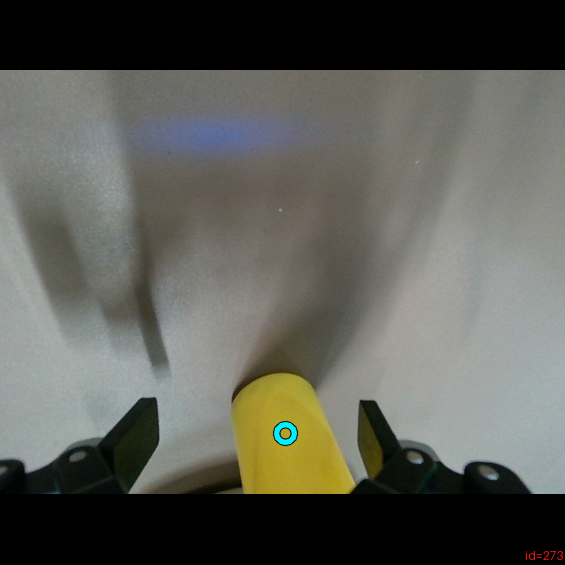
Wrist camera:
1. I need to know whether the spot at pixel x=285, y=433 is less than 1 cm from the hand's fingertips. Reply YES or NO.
NO
